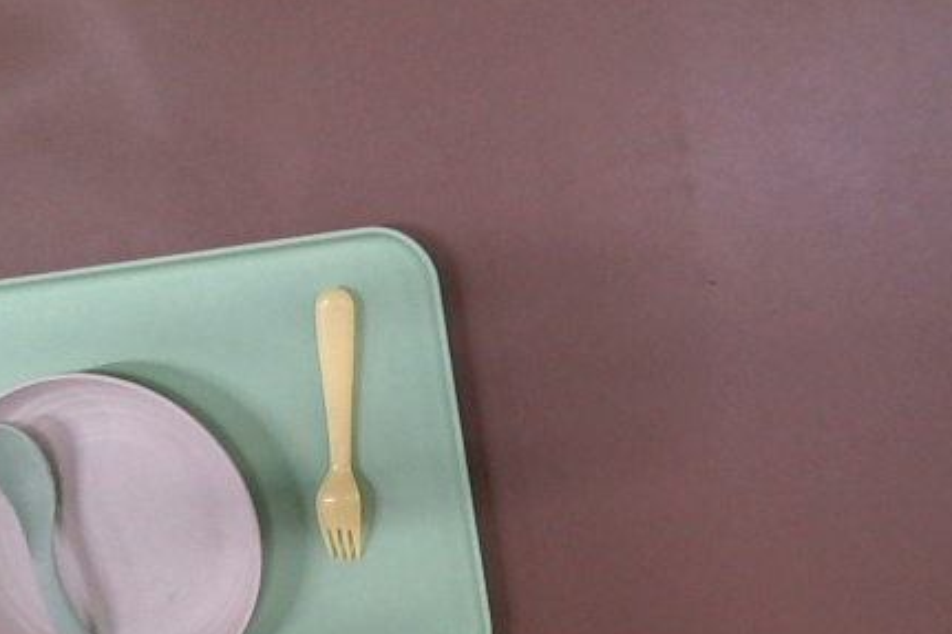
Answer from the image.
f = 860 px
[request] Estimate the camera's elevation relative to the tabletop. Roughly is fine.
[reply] It's 462 millimetres up.
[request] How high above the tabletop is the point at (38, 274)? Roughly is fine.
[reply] It's 0 millimetres up.
